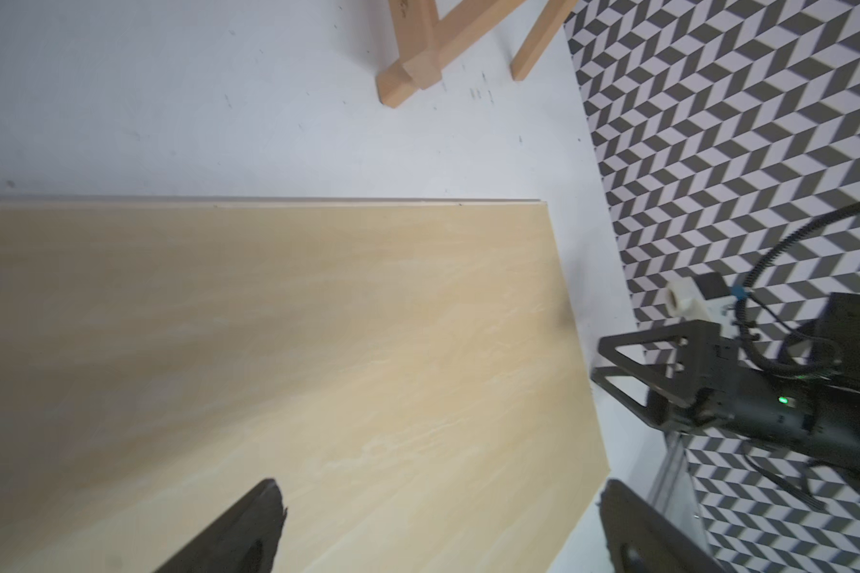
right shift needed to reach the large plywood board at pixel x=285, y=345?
No
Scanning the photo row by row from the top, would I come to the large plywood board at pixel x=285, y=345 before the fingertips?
Yes
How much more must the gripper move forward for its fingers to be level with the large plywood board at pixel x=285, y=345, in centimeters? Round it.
8 cm
